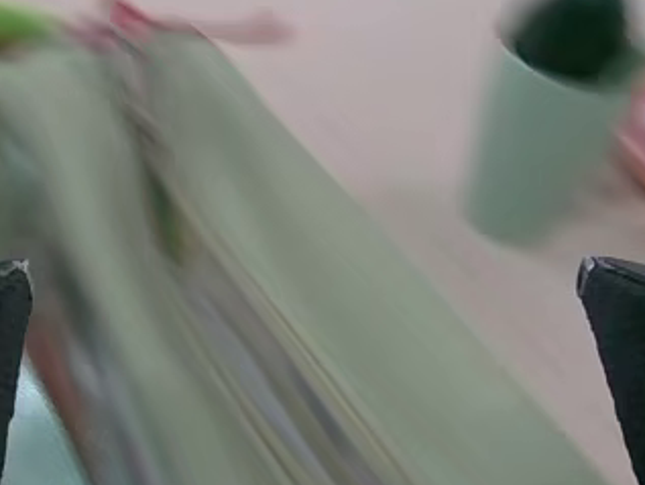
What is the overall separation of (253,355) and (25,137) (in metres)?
0.084

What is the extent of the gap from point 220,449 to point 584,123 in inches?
11.55

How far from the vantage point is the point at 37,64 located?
213 millimetres

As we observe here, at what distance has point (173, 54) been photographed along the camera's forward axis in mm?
225

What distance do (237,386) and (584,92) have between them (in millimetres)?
279

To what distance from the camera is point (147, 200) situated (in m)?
0.185

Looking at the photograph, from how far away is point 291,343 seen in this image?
0.164 m

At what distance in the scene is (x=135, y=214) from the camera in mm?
181

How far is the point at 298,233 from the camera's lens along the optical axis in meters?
0.188

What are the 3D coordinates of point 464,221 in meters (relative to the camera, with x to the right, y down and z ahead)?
(0.071, -0.011, 0.420)

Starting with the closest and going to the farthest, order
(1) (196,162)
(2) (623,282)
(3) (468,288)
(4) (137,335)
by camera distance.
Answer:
(2) (623,282) → (4) (137,335) → (1) (196,162) → (3) (468,288)

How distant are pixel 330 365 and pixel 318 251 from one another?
1.25 inches

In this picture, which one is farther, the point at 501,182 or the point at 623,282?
the point at 501,182

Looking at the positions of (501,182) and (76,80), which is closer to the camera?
(76,80)

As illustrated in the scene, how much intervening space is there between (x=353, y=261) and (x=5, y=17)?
134 millimetres

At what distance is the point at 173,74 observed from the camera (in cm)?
21.9

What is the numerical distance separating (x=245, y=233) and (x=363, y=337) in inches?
1.47

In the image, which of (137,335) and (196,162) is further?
(196,162)

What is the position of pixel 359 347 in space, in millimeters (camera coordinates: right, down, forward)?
(7, 21, 166)

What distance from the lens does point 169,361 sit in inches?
6.07

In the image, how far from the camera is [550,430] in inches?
6.20

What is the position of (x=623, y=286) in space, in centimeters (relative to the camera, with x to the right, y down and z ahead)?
(3.5, 0.5, 9.9)

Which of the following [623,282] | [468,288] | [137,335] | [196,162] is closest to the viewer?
[623,282]
